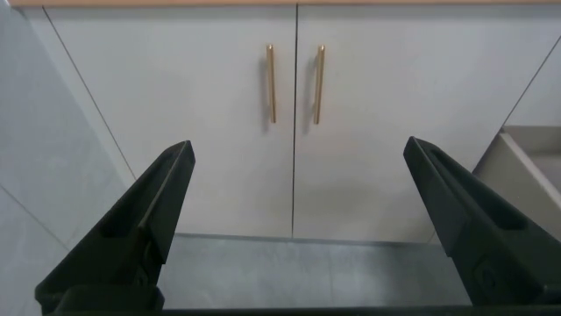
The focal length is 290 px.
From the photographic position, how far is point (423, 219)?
785 millimetres

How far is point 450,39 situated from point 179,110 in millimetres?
494

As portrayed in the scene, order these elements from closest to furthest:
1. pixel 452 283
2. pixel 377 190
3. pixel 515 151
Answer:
pixel 515 151, pixel 377 190, pixel 452 283

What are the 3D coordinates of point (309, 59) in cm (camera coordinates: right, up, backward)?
(5.2, 17.0, -47.9)

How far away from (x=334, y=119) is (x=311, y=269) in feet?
1.96

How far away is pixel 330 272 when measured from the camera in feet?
3.12

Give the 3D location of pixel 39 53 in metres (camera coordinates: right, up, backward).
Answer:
(-0.417, 0.186, -0.495)

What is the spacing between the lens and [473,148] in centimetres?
59.7

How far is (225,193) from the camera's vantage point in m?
0.76

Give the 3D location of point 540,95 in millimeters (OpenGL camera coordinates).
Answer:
(469, 118, -506)

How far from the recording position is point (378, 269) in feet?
3.11

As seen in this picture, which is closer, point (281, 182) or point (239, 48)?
point (239, 48)

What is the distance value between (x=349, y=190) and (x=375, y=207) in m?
0.10

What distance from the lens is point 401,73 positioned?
1.595 ft

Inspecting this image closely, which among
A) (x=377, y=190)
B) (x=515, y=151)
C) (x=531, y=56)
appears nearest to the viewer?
(x=531, y=56)

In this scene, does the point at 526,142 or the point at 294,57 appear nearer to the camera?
the point at 294,57

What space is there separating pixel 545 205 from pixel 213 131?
0.62 m

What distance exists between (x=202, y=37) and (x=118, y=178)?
1.534ft

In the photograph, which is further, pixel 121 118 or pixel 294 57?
pixel 121 118

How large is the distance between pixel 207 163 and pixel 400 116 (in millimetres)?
434

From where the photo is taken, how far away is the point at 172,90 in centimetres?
54.3

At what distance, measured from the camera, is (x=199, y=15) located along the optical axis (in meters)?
0.44

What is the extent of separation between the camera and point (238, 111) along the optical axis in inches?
22.29
